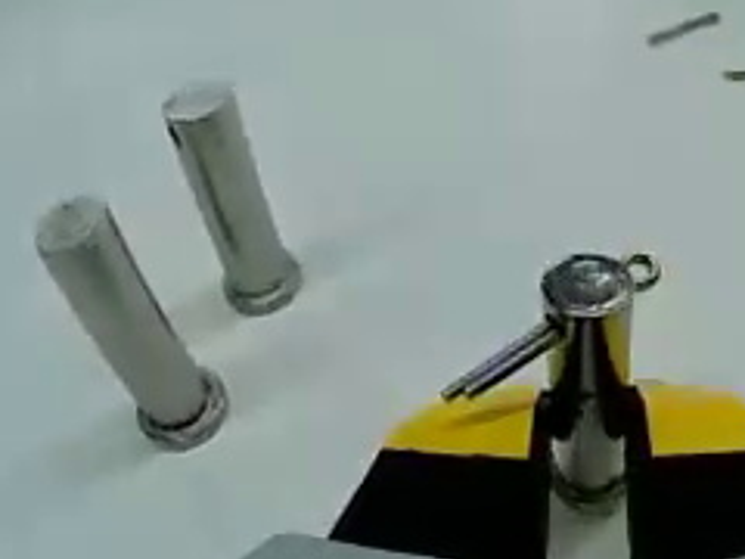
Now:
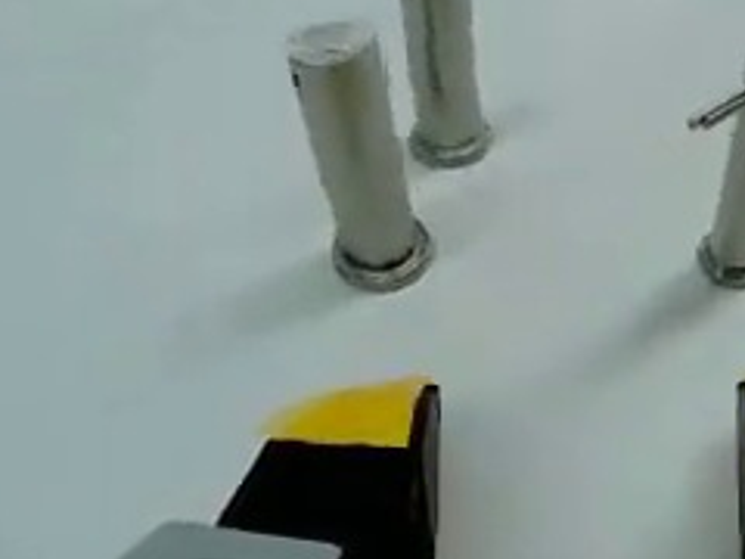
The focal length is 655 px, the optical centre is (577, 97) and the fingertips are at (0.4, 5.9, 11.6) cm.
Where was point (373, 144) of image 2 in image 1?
[136, 315]
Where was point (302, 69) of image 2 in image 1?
[45, 254]
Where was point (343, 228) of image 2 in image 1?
[133, 390]
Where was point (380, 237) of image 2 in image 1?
[168, 398]
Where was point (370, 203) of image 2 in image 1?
[151, 367]
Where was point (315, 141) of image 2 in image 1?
[85, 313]
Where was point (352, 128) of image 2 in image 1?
[114, 302]
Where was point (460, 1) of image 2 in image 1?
[237, 153]
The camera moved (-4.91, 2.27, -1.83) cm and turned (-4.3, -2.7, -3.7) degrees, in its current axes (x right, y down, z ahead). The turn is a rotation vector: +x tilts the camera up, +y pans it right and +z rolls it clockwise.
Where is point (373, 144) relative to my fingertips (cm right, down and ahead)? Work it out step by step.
Same point in image 1: (136, 315)
Lens distortion: too large to triangulate
Estimated depth ≈ 13.8 cm
Right of the camera ≈ -4.5 cm
Down from the camera ≈ 1.0 cm
Offset = (right, down, depth) − fingertips = (-4.5, 1.0, 13.8) − (0.4, 5.9, 11.6) = (-4.9, -4.9, 2.2) cm
Is that point where the fingertips would close? no
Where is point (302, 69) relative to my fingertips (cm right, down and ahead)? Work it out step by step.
Same point in image 1: (45, 254)
Lens distortion: too large to triangulate
Estimated depth ≈ 12.3 cm
Right of the camera ≈ -5.5 cm
Down from the camera ≈ -0.6 cm
Offset = (right, down, depth) − fingertips = (-5.5, -0.6, 12.3) − (0.4, 5.9, 11.6) = (-5.9, -6.5, 0.7) cm
Is that point where the fingertips would close? no
